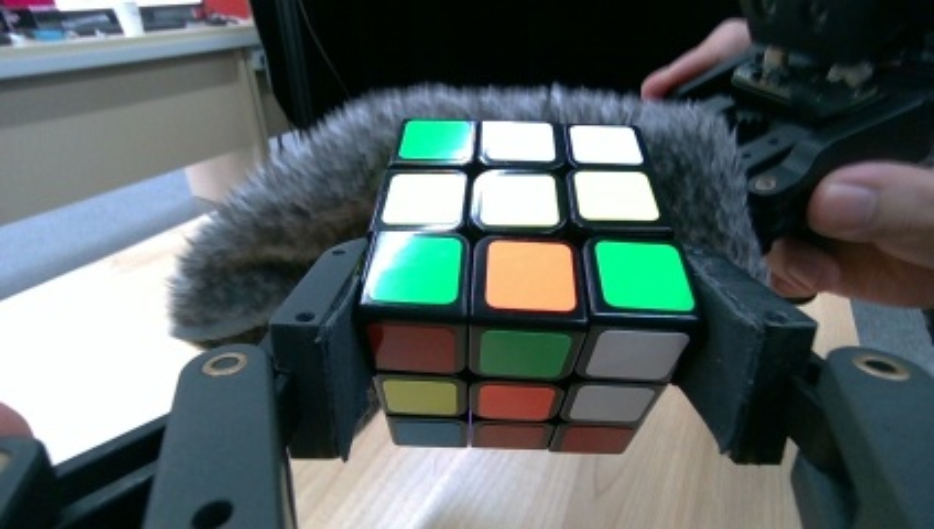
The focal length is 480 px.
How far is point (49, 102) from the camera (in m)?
1.24
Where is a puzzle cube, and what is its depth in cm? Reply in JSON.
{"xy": [529, 311], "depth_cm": 7.9}
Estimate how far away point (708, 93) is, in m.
0.18
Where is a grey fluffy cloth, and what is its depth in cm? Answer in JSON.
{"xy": [300, 208], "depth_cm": 15.0}
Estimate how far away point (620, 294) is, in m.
0.08
